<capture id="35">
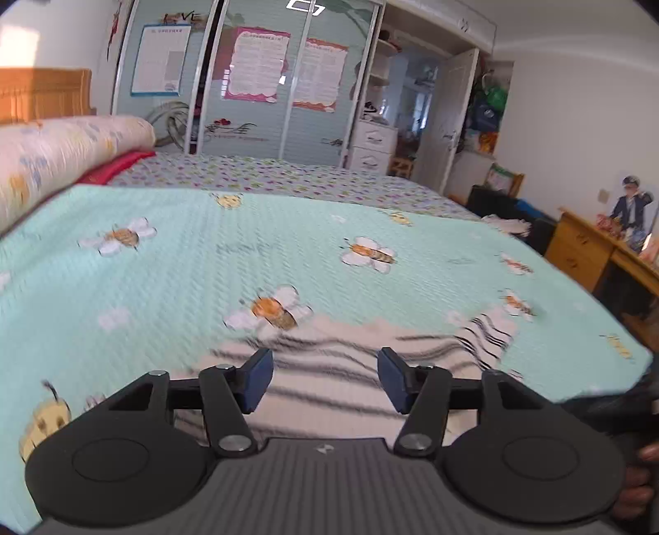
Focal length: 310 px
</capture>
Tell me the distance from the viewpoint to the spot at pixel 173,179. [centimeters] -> 95.4
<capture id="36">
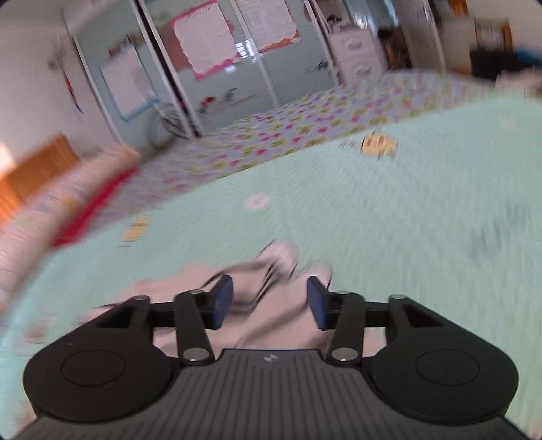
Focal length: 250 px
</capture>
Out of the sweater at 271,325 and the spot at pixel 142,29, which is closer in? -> sweater at 271,325
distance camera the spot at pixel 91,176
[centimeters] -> 94.5
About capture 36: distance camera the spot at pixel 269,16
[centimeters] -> 149.9
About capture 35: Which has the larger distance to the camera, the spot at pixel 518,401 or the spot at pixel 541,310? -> spot at pixel 541,310
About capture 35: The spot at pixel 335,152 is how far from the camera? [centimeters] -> 250.4
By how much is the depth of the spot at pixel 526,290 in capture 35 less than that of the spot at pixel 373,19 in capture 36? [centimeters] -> 119.7
